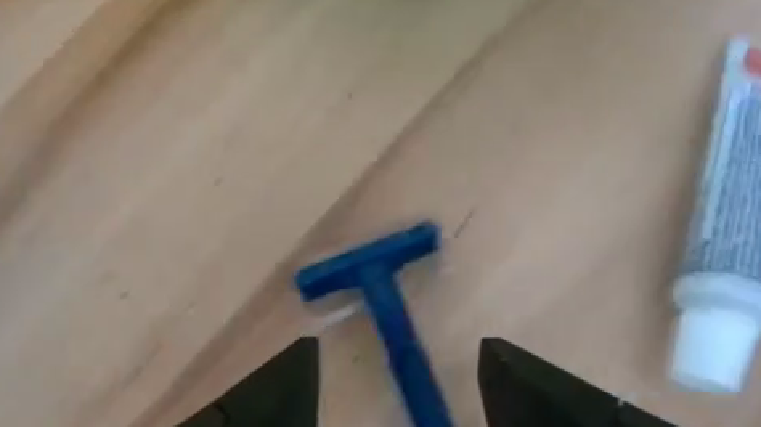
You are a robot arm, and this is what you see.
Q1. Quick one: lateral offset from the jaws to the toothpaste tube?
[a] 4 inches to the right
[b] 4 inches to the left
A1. [a] 4 inches to the right

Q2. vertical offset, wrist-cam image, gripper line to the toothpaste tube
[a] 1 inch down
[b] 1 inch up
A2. [b] 1 inch up

